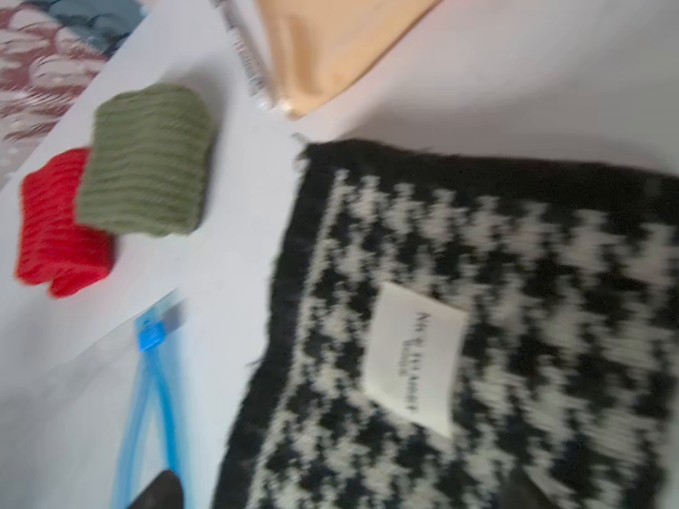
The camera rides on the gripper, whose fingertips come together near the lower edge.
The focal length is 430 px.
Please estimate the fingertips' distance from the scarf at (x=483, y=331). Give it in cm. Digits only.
8.7
